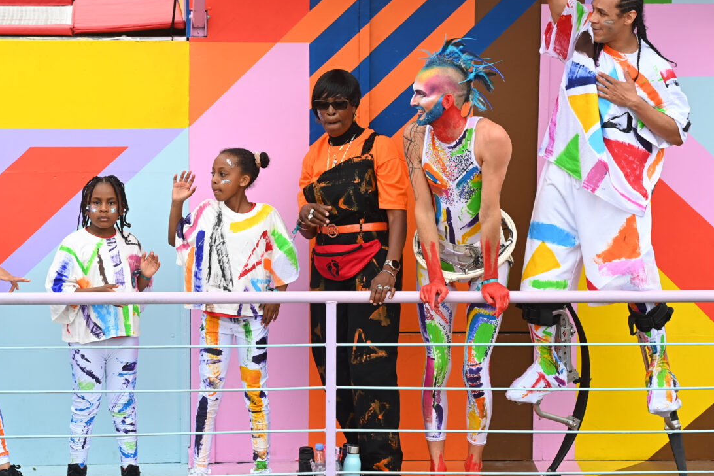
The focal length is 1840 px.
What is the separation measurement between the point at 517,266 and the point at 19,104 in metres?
2.65

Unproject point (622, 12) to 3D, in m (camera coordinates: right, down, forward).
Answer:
(1.14, -0.97, 7.86)

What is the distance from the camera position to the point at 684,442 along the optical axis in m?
9.36

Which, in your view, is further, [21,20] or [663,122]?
[21,20]

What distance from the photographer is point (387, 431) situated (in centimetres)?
784

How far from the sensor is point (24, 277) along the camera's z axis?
9289 mm

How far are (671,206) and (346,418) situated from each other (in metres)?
2.10

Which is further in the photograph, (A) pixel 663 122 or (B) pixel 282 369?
(B) pixel 282 369

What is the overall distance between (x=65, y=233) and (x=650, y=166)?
119 inches

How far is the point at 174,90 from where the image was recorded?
30.2 feet

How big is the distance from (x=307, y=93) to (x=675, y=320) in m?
2.19

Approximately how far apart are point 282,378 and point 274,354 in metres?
0.13

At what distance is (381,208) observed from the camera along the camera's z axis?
8.19 meters

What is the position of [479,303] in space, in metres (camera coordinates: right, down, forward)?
(0.50, 0.27, 7.54)

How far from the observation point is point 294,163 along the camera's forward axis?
929 centimetres

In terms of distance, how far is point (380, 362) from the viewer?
802cm

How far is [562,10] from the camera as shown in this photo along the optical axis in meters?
7.90

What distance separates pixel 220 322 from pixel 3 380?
1573mm

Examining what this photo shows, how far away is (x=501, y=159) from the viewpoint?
761 cm

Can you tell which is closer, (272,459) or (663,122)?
(663,122)

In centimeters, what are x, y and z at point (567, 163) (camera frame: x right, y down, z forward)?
(92, -32, 804)
